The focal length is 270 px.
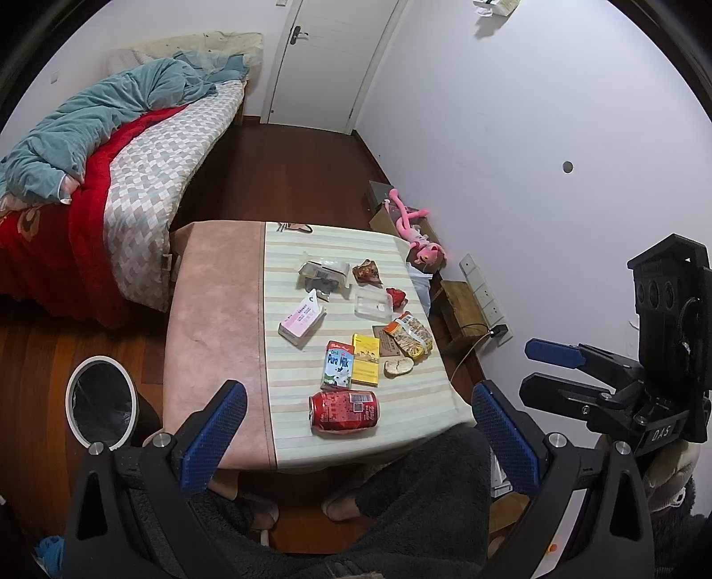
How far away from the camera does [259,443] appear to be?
38.3 centimetres

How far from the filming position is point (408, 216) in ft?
4.65

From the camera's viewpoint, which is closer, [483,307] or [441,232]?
[483,307]

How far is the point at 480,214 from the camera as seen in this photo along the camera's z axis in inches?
44.75

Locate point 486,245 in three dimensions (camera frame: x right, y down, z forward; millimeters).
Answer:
(577, -255, 1115)

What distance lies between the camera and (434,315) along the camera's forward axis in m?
1.31

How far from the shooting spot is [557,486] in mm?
43

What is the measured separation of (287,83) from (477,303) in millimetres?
2446

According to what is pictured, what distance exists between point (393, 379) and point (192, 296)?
44.9cm

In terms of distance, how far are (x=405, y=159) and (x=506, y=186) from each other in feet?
2.96

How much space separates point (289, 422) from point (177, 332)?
0.27 meters

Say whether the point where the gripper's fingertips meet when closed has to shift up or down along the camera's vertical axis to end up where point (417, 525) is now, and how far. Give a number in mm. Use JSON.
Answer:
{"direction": "down", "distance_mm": 316}

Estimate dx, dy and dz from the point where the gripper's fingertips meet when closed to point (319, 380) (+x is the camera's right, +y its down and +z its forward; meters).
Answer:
(-0.071, 0.111, 0.357)

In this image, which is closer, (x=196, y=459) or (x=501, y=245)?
(x=196, y=459)

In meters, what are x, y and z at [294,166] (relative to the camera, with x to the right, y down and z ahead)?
(-0.459, -0.976, 1.766)

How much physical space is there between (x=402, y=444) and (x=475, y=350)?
2.774 feet

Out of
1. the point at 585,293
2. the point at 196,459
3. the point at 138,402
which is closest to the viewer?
the point at 196,459

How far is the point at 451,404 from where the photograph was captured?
54.6 cm

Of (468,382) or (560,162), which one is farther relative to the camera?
(468,382)

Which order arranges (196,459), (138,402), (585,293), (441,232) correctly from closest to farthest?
1. (196,459)
2. (138,402)
3. (585,293)
4. (441,232)

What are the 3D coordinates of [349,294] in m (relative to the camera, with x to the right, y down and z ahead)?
(-0.019, -0.018, 0.632)

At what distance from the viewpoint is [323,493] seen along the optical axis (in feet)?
2.33

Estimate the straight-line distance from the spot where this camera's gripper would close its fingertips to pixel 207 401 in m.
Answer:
0.39

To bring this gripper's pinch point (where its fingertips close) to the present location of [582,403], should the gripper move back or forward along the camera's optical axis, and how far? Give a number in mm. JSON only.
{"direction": "back", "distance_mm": 36}

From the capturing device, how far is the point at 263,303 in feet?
1.77

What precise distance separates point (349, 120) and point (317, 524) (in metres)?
3.08

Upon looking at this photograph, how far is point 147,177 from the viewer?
1.885 feet
